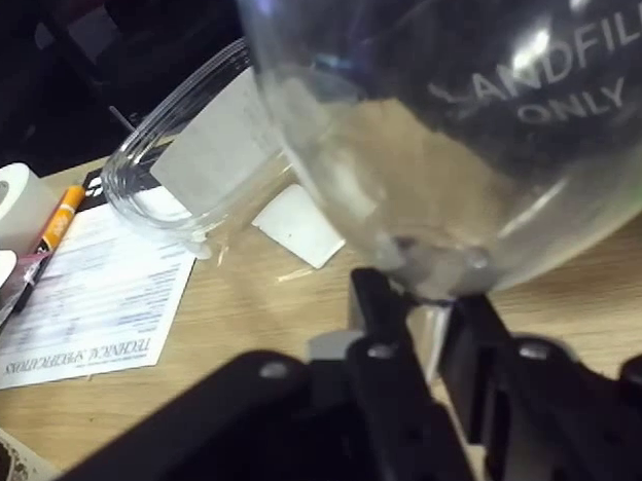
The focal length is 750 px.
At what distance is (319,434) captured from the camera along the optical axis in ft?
0.399

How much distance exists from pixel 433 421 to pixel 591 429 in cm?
2.0

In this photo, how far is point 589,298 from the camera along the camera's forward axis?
0.411m

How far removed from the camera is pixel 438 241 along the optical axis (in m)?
0.136

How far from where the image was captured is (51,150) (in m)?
2.147

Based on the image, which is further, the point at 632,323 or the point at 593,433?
the point at 632,323

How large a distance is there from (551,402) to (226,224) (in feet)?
1.687

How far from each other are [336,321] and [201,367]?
0.349 ft

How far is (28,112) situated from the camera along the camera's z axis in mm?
2173

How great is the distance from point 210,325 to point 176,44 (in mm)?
1356

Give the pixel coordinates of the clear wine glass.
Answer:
[509,91]

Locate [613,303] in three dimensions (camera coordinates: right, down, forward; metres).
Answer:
(0.152, 0.033, 0.402)

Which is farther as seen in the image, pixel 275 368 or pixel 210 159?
pixel 210 159

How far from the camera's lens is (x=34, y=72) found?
2164 millimetres

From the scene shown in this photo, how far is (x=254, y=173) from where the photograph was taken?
590mm

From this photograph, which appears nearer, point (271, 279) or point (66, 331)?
point (271, 279)

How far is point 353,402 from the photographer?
0.121 metres

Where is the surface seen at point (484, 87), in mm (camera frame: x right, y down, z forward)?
(25, -23, 116)
